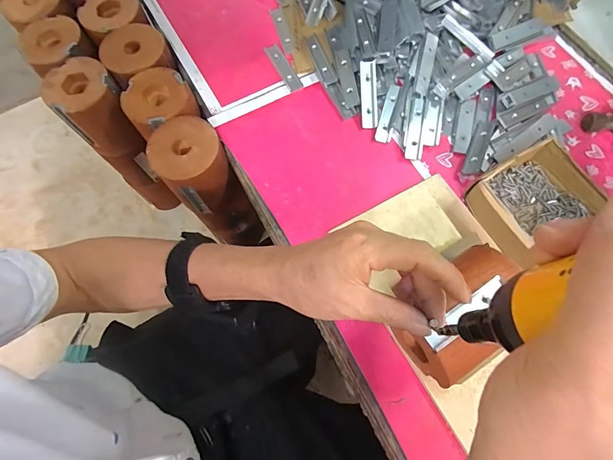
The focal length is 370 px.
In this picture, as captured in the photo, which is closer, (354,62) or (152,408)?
(152,408)

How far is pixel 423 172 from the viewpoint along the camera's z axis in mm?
424

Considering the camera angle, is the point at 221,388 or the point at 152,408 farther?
the point at 221,388

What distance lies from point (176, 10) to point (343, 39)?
24.6 centimetres

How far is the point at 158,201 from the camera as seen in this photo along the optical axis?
656mm

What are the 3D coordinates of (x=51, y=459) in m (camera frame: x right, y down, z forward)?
(-0.147, 0.132, 0.214)

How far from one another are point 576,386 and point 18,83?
5.781ft

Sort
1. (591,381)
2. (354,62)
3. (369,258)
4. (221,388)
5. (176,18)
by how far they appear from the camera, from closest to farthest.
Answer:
(591,381) < (369,258) < (221,388) < (354,62) < (176,18)

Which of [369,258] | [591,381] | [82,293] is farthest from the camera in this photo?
[82,293]

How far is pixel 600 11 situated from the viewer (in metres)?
0.498

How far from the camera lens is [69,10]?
19.34 inches

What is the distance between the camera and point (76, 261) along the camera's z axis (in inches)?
12.76

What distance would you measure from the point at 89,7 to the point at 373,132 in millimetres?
408

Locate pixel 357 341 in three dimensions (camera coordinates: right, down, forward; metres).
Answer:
(0.049, 0.108, 0.359)

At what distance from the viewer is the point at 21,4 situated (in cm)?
49.1

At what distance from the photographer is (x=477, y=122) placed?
44.3 cm

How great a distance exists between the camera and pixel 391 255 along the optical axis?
23.4 centimetres

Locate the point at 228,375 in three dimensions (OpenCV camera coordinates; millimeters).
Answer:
(-90, 170, 431)

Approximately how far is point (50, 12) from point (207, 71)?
21.6 cm

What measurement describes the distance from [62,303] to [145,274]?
0.091 m

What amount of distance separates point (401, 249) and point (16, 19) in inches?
23.17

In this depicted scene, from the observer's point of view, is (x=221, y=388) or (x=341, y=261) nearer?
(x=341, y=261)

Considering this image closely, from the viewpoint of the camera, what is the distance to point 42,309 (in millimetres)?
293
